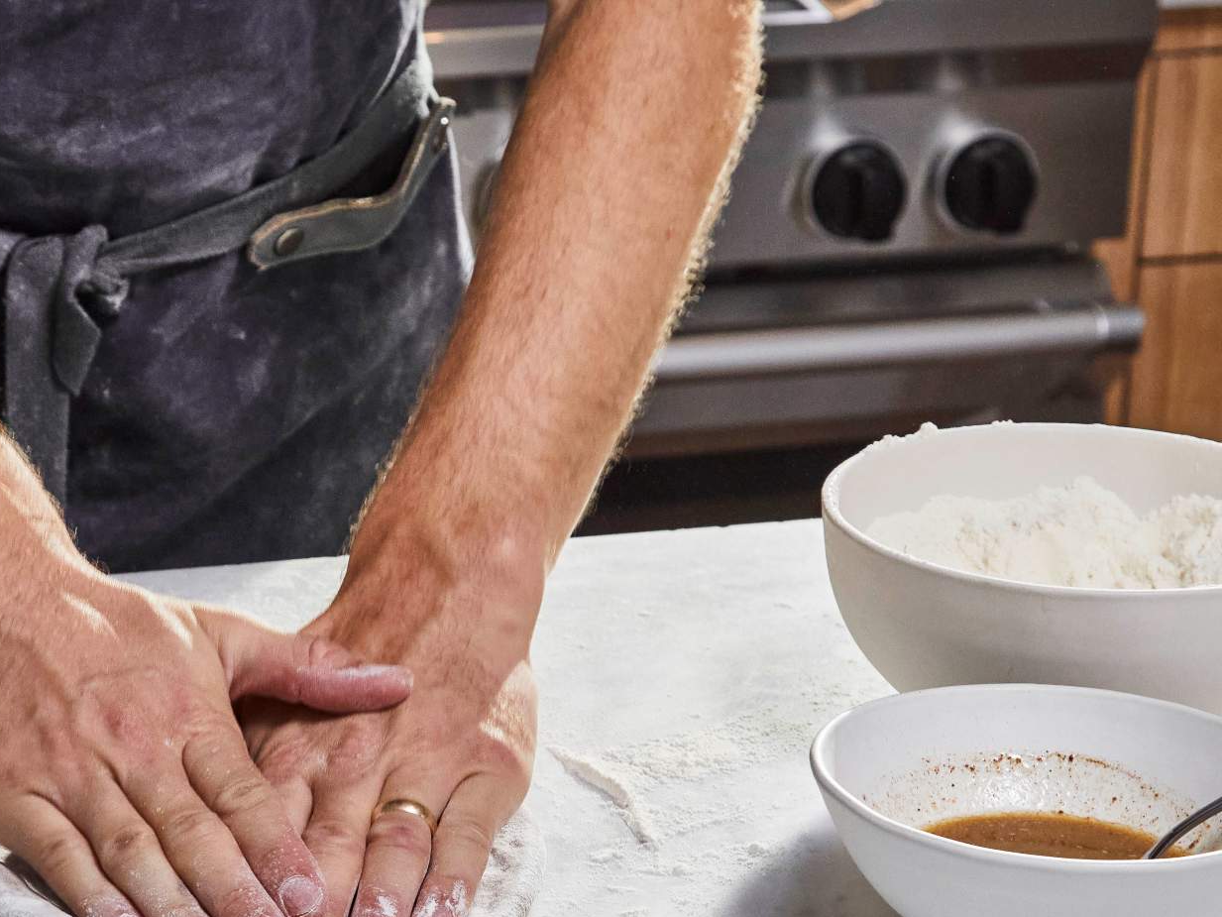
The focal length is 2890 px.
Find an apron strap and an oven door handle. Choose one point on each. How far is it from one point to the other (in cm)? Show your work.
Apron strap: at (102, 261), depth ≈ 143.2 cm
Oven door handle: at (897, 343), depth ≈ 220.3 cm
Difference in the image plane ≈ 56.3 cm
Depth difference = 220.3 - 143.2 = 77.1 cm
Distance = √(difference in the image plane² + depth difference²) = √(56.3² + 77.1²) = 95.5 cm
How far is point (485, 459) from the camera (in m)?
1.25
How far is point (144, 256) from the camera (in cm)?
144.5
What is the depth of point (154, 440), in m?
1.51
